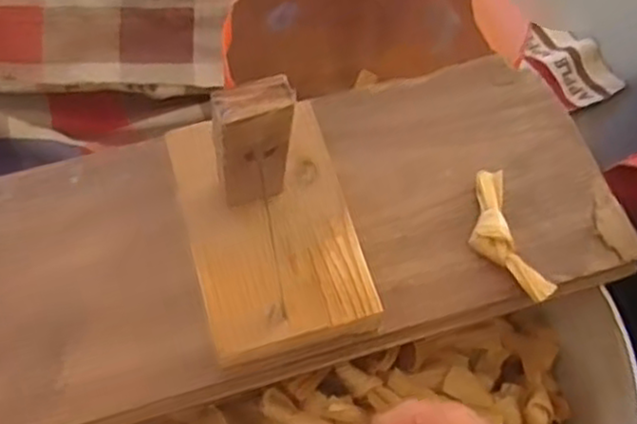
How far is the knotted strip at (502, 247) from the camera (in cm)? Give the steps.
Edge pixels: (477, 172), (539, 302)
Real span ≈ 8.1 cm
Span in pixels = sqrt((539 - 477)^2 + (302 - 172)^2) = 144 px
Focal length ≈ 730 px
Depth = focal length * real span / span in pixels = 730 * 8.1 / 144 = 41.1 cm
